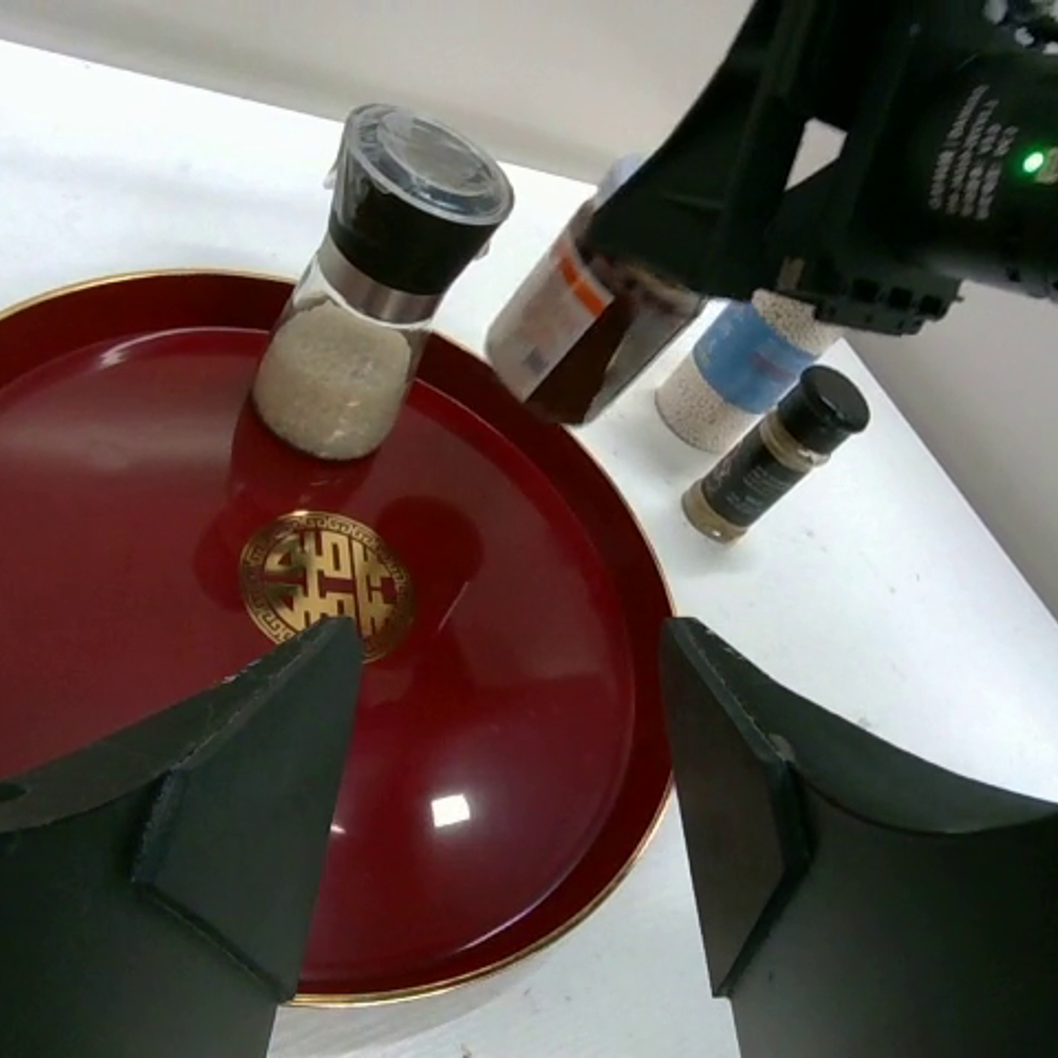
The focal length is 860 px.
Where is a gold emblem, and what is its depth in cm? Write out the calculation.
Position in the image: (316, 563)
Edge pixels: (241, 563), (413, 601)
Size in pixels = sqrt((413 - 241)**2 + (601 - 563)**2) = 176 px
Actual size ~ 6.8 cm
Distance = focal length * actual size / size in pixels = 860 * 6.8 / 176 = 33.2 cm
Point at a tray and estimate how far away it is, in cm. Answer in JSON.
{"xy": [80, 534], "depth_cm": 29.5}
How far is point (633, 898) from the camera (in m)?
0.323
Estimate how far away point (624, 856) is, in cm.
30.3
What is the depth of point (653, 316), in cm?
31.9
